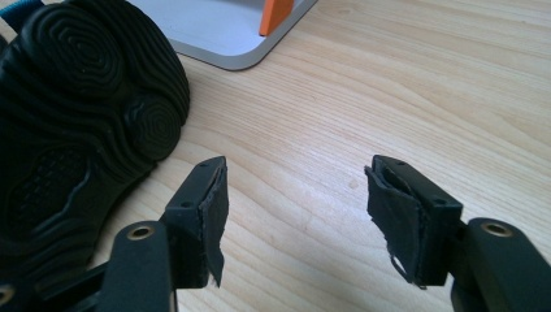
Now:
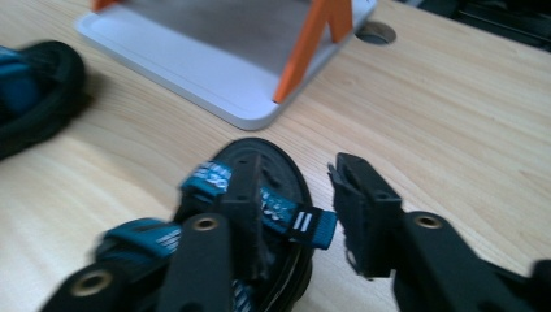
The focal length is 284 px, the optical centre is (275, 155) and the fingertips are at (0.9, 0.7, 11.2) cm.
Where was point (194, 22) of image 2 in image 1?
out of view
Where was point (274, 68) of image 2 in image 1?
[258, 4]
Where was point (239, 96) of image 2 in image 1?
[223, 36]
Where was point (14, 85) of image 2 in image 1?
out of view
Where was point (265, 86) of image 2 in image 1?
[251, 23]
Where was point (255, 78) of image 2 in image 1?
[240, 17]
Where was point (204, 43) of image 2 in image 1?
out of view
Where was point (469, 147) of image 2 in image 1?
[494, 55]
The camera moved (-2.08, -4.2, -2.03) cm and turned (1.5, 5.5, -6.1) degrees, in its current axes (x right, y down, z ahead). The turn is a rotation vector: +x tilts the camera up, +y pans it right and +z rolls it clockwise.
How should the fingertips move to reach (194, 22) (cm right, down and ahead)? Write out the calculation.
In image 1: out of view, so can't triangulate
Estimated depth ~ 30.5 cm
Right of the camera ~ -8.8 cm
Down from the camera ~ -14.4 cm
From the fingertips = (right, down, depth) - fingertips = (-8.8, -14.4, 30.5) - (0.9, 0.7, 11.2) = (-9.7, -15.1, 19.3) cm
If I closed now, would that point be between the fingertips? no
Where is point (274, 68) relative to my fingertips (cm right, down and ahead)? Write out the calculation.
In image 1: (258, 4)
Lens distortion: small
With the camera's turn undone = (258, 4) rotated by (-1.5, -5.5, 6.1) degrees = (247, 10)
Parallax in y = 10 - 68 = -58 px
Pixels from centre = 10 - 155 = -145 px
Depth = (focal length * move down - pixels from centre * move ahead) / parallax = (284 * (-4.2) - (-145) * (-2.03)) / (-58) = (-1192.8 - 294.35) / (-58) = -1487.15 / (-58) = 25.6 cm
Right of the camera = (x - centre x) * depth / focal length = (274 - 275) * 25.6 / 284 = -0.1 cm
Down from the camera = (y - centre y) * depth / focal length = (68 - 155) * 25.6 / 284 = -7.8 cm
From the fingertips = (right, down, depth) - fingertips = (-0.1, -7.8, 25.6) - (0.9, 0.7, 11.2) = (-1.0, -8.5, 14.4) cm
If I closed now, would that point be between the fingertips? no
